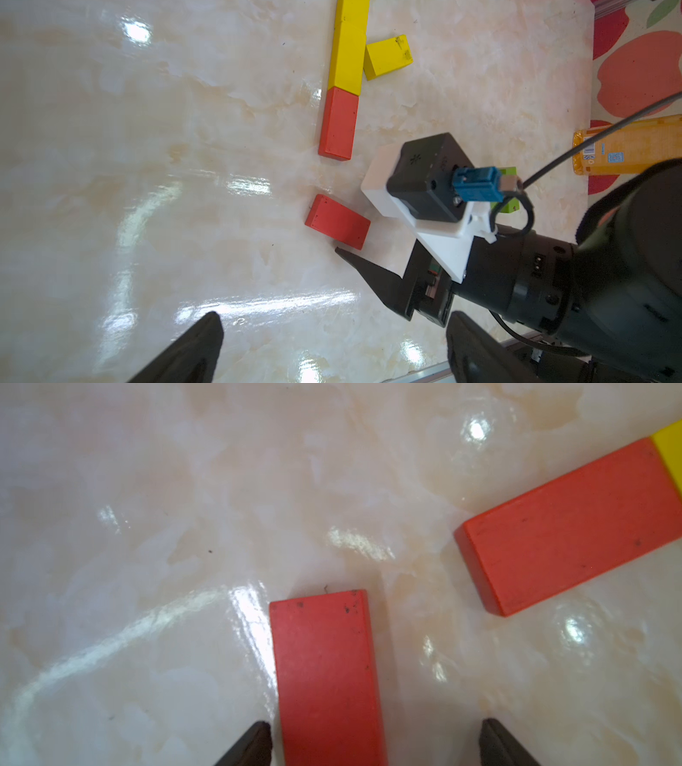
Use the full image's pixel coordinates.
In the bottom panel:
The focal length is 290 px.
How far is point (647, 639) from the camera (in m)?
0.10
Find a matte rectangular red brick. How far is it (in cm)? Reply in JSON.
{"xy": [327, 699], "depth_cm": 8.8}
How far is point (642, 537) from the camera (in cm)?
8.8
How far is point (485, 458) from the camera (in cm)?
10.3
